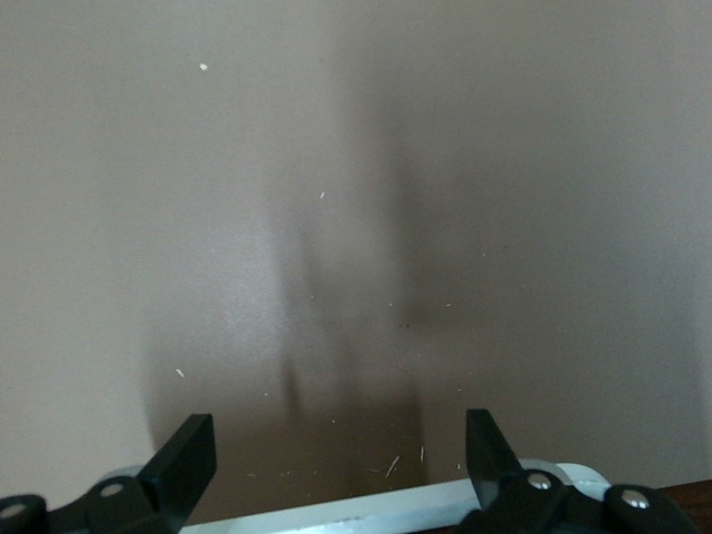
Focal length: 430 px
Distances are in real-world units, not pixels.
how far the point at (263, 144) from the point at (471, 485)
21.1 centimetres

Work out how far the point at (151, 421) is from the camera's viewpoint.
27.4 centimetres

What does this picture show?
It shows a plain greyish surface with shadows and small pale marks on it, with two black gripper fingers and a white strip at the bottom edge.

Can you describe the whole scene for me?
Most of the view is a smooth grey-brown surface with soft shadows, a dull shine and scattered pale flecks. Two black gripper fingers with metal screws reach in from the bottom corners. A white strip runs along the bottom between them, with a bit of reddish-brown surface at the lower right.

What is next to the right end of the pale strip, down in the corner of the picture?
A dark reddish-brown surface is next to it, in the bottom right corner.

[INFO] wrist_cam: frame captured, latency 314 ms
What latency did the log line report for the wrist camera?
The log line reported a latency of 314 ms.

